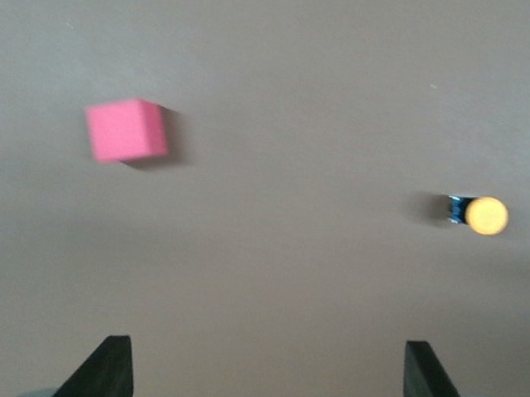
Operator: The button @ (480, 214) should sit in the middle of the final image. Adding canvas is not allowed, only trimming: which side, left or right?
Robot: left
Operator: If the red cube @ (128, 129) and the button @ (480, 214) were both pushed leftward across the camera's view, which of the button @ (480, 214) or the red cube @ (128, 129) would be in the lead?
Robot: the red cube
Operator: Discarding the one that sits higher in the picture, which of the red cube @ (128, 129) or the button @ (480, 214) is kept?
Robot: the button
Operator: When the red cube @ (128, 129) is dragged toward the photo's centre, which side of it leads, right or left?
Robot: right
